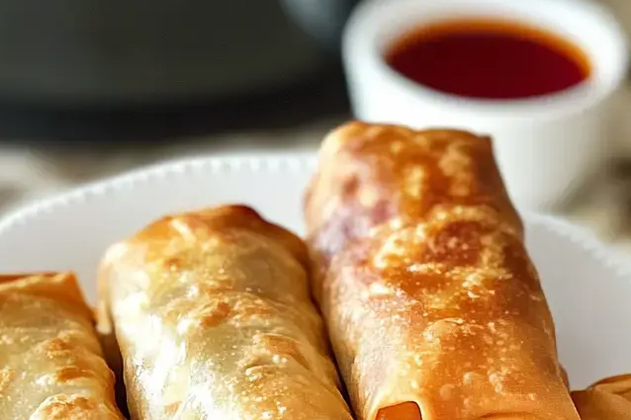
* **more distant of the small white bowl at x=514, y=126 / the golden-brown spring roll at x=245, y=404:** small white bowl
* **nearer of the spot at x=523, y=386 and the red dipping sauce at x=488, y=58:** spot at x=523, y=386
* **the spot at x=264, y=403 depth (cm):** 37.5
